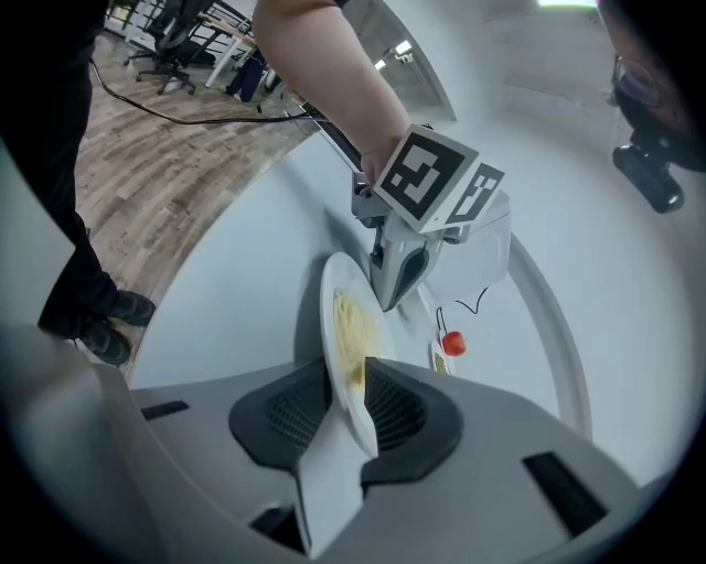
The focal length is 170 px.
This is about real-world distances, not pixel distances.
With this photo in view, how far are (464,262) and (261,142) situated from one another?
7.582 feet

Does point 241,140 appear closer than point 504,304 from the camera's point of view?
No

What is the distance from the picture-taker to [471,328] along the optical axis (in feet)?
3.442

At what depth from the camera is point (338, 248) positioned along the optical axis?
0.204 meters

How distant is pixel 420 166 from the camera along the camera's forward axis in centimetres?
9.9

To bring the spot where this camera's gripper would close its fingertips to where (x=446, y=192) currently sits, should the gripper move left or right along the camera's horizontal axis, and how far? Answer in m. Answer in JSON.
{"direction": "right", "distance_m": 0.068}

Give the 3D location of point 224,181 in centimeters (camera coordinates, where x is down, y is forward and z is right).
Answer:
(-70.1, 93.8, -90.4)

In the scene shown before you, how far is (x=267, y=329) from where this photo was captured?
9.3cm

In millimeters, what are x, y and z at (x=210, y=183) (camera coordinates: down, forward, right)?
(-637, 836, -937)

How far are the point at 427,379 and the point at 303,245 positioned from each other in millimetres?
142

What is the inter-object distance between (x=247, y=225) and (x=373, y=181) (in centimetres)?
13.8

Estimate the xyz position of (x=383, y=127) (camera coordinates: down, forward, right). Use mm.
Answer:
(-144, 126, 32)

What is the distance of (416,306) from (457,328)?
3.830 feet

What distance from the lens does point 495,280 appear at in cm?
38.2

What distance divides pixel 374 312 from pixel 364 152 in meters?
0.175

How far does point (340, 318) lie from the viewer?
13.1 centimetres

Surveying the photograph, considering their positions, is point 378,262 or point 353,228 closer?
point 378,262

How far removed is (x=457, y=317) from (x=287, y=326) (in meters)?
1.398

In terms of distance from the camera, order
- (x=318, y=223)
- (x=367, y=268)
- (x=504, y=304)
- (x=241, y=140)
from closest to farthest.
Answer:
(x=318, y=223) < (x=367, y=268) < (x=504, y=304) < (x=241, y=140)

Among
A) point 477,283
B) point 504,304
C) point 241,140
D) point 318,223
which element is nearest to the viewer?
point 318,223

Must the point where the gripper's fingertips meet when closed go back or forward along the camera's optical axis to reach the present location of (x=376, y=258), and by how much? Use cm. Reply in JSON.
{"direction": "forward", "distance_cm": 7.5}

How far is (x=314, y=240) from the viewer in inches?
6.70

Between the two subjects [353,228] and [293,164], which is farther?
[353,228]

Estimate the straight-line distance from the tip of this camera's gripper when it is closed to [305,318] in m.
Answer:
0.037

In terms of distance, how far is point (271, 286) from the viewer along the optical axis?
0.108 m

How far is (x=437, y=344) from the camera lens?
39.2 centimetres

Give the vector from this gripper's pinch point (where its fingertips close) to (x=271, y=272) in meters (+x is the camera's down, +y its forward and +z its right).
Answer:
(-0.057, 0.006, -0.048)
